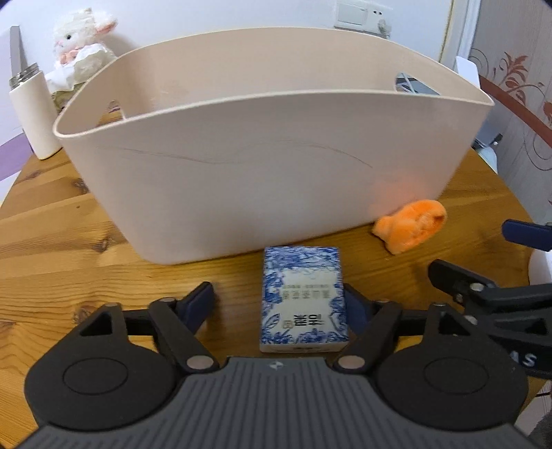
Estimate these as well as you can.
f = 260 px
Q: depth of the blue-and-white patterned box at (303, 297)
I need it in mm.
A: roughly 135 mm
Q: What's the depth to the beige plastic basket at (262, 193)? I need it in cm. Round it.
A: roughly 13 cm
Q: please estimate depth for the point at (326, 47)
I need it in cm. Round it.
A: roughly 25 cm
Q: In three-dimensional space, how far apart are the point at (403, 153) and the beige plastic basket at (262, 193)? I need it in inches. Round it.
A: roughly 3 in
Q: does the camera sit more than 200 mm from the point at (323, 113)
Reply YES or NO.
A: NO
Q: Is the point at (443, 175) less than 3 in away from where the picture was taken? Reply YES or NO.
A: NO
